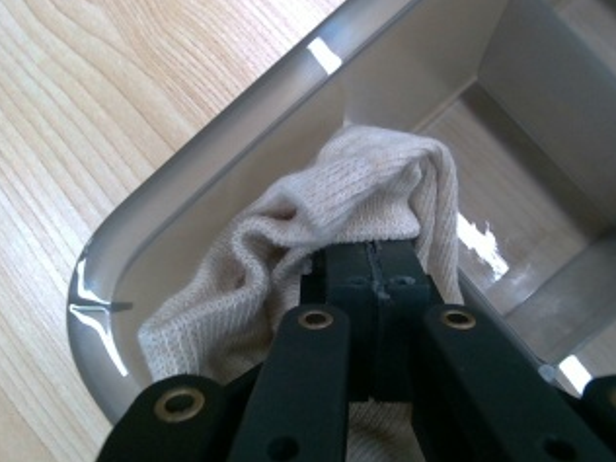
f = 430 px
Is the spot at 431,377 or is the spot at 0,244 the farther one from the camera?
That's the spot at 0,244.

The spot at 153,108 and the spot at 71,180: distance?
Approximately 4.3 cm.

how far apart the spot at 0,244 and the spot at 431,377
Approximately 17.7 cm.

Are the camera and the spot at 117,269 separated by more than 4.7 cm? Write 1 for yes and 0 for no.
1

Check: the spot at 153,108 nearer than 20 cm to camera? Write 1 for yes and 0 for no.
1

How long would a straight line from the spot at 16,77 to the spot at 117,269 be?
Close to 14.7 cm.

At what distance from the camera does the spot at 71,180 appear?
It's about 17.0 cm away.

Quick one: depth of the spot at 123,26?
I'd estimate 17.1 cm.

